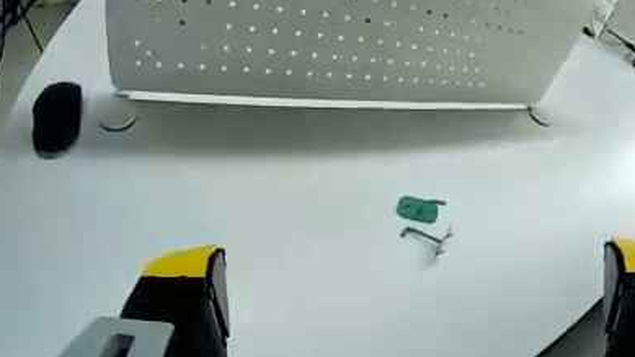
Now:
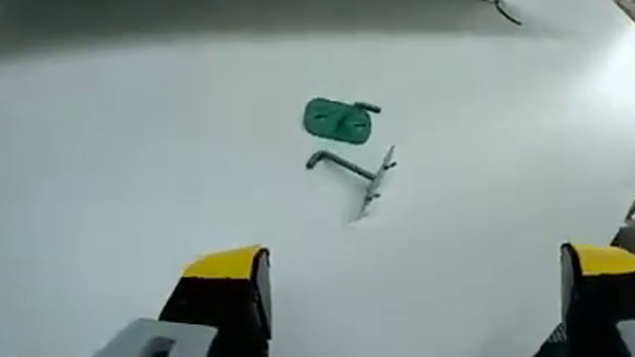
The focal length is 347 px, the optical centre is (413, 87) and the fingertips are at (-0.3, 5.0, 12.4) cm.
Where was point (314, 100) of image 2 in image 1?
[403, 197]
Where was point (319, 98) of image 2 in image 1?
[406, 196]
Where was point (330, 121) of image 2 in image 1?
[413, 209]
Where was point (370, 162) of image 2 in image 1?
[439, 233]
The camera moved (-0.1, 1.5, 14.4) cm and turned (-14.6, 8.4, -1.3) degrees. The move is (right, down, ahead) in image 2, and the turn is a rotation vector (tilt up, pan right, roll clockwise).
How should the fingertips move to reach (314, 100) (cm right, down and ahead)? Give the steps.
Same point in image 1: (403, 197)
Lens distortion: too large to triangulate
Estimated depth: about 21.5 cm
Right of the camera: about -6.3 cm
Down from the camera: about 0.8 cm
From the fingertips = (right, down, depth) - fingertips = (-6.3, 0.8, 21.5) - (-0.3, 5.0, 12.4) = (-6.0, -4.2, 9.1) cm
Would the fingertips close on that exact spot? no
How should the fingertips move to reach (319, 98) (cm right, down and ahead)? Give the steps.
Same point in image 1: (406, 196)
Lens distortion: too large to triangulate
Estimated depth: about 21.8 cm
Right of the camera: about -6.1 cm
Down from the camera: about 0.7 cm
From the fingertips = (right, down, depth) - fingertips = (-6.1, 0.7, 21.8) - (-0.3, 5.0, 12.4) = (-5.8, -4.3, 9.4) cm
Would the fingertips close on that exact spot? no
